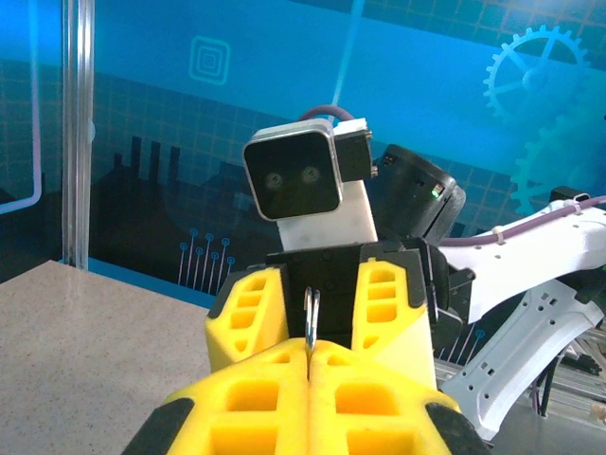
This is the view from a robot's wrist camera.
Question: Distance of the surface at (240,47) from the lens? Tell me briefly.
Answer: 0.659 metres.

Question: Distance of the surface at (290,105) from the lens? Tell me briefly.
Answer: 0.674 metres.

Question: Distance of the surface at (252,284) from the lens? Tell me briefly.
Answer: 0.162 metres.

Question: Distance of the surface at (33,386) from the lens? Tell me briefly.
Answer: 0.508 metres.

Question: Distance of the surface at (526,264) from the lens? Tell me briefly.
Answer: 0.323 metres.

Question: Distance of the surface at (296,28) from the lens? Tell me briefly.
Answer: 0.632 metres.

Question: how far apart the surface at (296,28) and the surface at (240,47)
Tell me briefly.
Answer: Somewhere around 0.108 metres.

